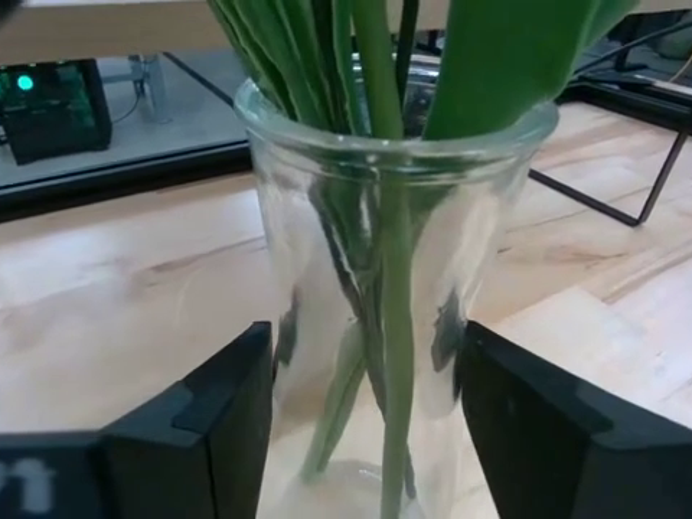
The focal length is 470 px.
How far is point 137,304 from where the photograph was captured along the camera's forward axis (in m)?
0.239

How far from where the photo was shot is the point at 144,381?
199 millimetres

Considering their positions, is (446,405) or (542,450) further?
(446,405)

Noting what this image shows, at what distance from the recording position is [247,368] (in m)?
0.079

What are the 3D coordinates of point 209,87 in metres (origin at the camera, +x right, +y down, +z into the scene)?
(-0.941, -1.187, 3.186)

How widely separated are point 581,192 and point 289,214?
353 millimetres

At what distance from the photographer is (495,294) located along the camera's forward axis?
0.859ft

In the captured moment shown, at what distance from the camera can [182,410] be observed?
65 millimetres

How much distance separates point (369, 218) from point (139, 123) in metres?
3.053

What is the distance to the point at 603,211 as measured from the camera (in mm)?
348

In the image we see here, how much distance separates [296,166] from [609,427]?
5.6 centimetres

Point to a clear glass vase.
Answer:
[397, 289]

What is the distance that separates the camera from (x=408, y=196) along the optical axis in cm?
7.0

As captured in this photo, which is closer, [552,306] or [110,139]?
[552,306]

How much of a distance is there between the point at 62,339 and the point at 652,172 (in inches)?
18.28

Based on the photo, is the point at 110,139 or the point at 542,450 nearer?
the point at 542,450

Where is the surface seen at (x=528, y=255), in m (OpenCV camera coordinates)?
(0.113, -0.002, 0.296)

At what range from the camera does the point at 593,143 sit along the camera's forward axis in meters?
0.467
